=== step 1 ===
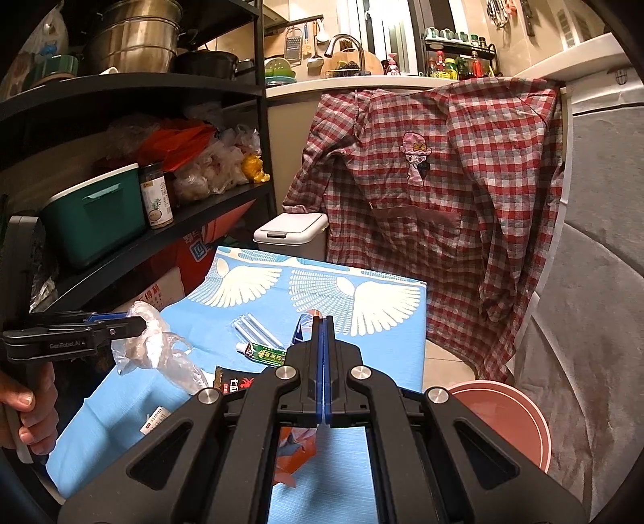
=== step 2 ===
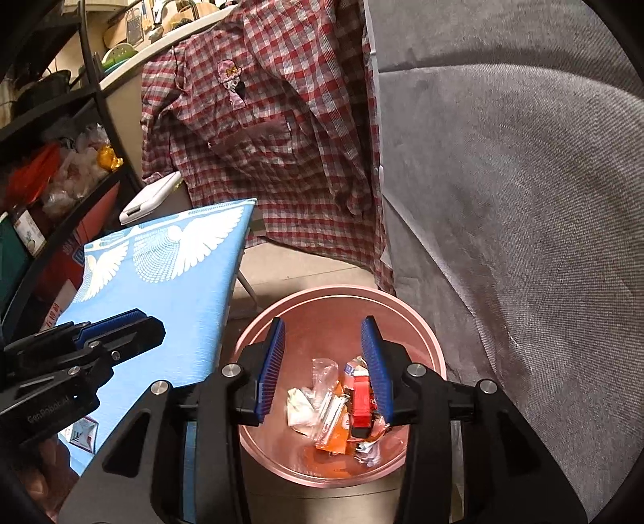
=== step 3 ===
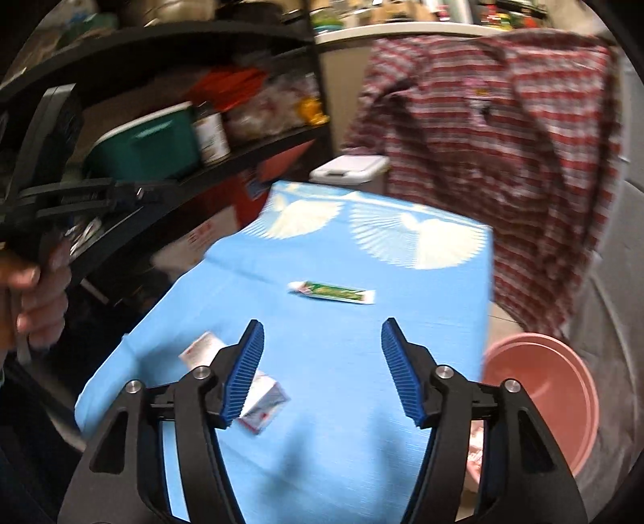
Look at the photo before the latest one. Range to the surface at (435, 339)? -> 24.6 cm.
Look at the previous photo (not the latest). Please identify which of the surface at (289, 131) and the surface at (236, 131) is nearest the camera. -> The surface at (289, 131).
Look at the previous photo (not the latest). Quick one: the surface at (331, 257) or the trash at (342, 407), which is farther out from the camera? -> The surface at (331, 257).
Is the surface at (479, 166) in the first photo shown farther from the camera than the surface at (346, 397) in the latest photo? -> Yes.
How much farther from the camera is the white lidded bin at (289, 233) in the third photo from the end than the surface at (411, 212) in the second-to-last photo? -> 44.0 cm.
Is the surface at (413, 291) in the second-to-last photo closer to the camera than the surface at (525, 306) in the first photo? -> Yes.
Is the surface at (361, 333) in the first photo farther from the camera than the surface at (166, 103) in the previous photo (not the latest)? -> No.
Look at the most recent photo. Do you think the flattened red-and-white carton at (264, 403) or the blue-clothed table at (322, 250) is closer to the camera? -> The flattened red-and-white carton.
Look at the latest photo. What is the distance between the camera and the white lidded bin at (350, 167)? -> 70.1 cm.
